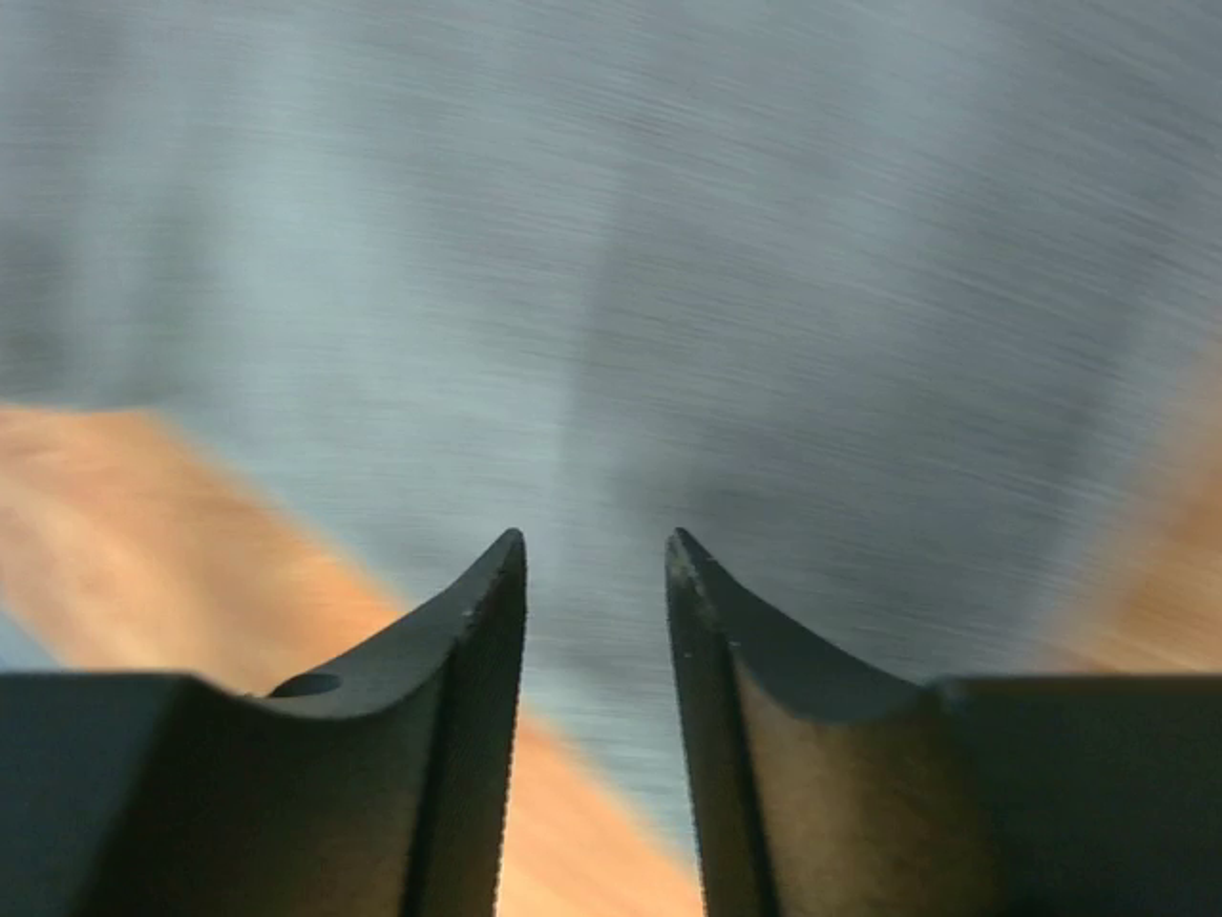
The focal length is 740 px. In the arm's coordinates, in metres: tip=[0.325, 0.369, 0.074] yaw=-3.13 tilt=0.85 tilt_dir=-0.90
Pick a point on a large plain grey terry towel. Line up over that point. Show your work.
Large plain grey terry towel: at (833, 287)
Where the gripper would land: (706, 500)
Gap right in the picture ≈ 0.029 m
Gap up in the picture ≈ 0.053 m
Picture right, in the arm's axes = (cos(yaw), sin(yaw)) = (cos(-3.13), sin(-3.13)) = (-1.000, -0.012)
Picture up, in the arm's axes = (-sin(yaw), cos(yaw)) = (0.012, -1.000)
Move = gap right × picture right + gap up × picture up = 0.029 × (-1.000, -0.012) + 0.053 × (0.012, -1.000) = (-0.028, -0.053) m
New position = tip + move = (0.325, 0.369) + (-0.028, -0.053) = (0.297, 0.316) m
Distance to move = √((-0.028)² + (-0.053)²) = 0.060 m
Lined up before the move (within 0.02 m)? 0.060 ≥ 0.02, so no
